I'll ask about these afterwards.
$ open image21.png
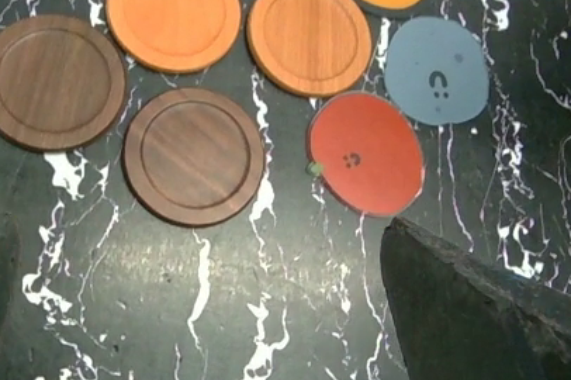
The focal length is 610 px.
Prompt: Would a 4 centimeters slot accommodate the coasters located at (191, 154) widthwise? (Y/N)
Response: N

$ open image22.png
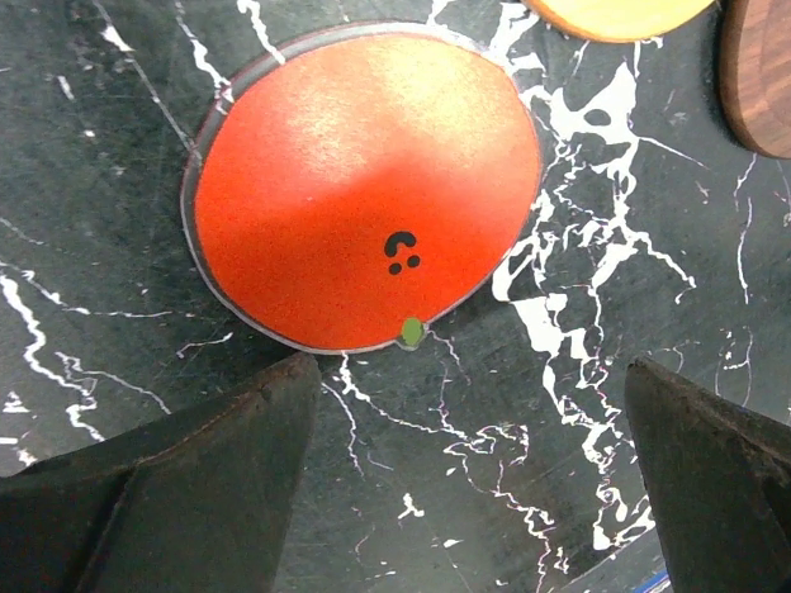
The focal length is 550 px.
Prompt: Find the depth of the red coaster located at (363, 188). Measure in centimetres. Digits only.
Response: 12.7

